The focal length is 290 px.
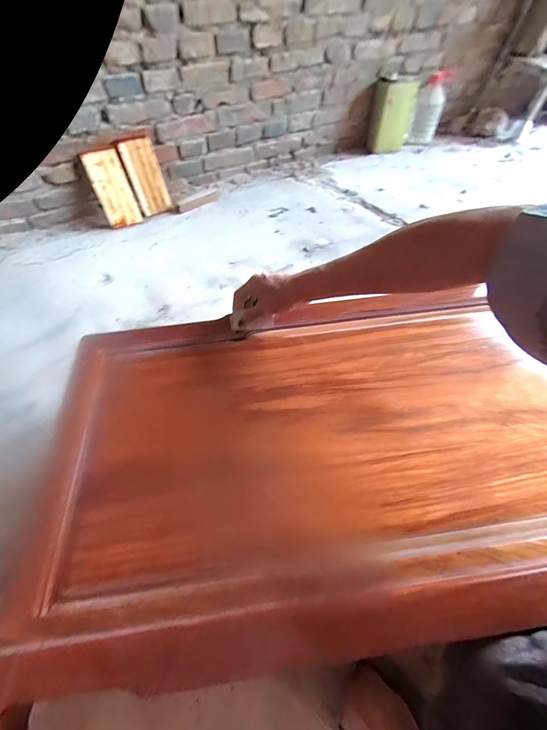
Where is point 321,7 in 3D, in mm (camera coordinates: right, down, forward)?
(230, -1711, 1408)

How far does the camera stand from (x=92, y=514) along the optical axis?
358 mm

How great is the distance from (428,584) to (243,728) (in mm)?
384

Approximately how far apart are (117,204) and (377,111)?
1565 millimetres

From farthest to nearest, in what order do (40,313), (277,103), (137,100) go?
(277,103) > (137,100) > (40,313)

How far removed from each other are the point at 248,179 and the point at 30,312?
1190 mm

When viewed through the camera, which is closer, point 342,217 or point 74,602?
point 74,602

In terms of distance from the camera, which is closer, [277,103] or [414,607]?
[414,607]

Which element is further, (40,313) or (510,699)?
(40,313)

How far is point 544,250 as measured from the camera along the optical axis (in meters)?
0.244

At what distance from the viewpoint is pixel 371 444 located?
0.408 m

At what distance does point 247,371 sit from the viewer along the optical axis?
0.476 m

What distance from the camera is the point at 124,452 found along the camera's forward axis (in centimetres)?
39.7

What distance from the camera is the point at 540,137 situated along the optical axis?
155.9 centimetres

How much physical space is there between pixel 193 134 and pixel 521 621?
1766 mm

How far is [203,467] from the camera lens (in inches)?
15.34

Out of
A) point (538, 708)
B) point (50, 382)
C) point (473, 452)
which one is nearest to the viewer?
point (538, 708)

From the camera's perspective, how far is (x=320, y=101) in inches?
61.63

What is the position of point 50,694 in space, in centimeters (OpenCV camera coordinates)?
(-20.2, 29.9, 26.7)

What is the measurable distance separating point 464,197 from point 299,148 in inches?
35.45

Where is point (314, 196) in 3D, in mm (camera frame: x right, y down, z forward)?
(183, -759, 1322)

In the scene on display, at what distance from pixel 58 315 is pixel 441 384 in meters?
1.046

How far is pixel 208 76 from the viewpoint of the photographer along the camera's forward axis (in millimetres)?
1247
